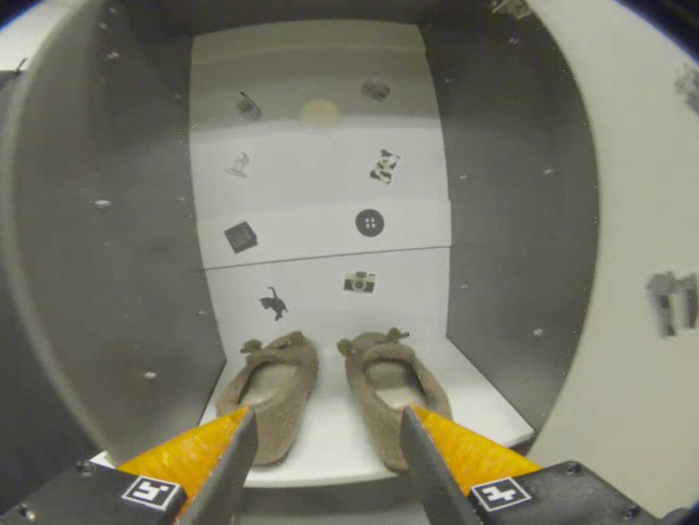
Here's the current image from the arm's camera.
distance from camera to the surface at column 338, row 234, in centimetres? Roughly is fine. 43 cm.
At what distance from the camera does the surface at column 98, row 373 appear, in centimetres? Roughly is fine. 14 cm.
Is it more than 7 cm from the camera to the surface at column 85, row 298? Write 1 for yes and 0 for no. 1
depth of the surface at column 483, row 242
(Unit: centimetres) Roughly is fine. 35 cm.
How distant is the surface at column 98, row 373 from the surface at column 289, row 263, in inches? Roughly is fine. 12 in.
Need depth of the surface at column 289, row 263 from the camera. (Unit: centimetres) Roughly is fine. 43 cm.
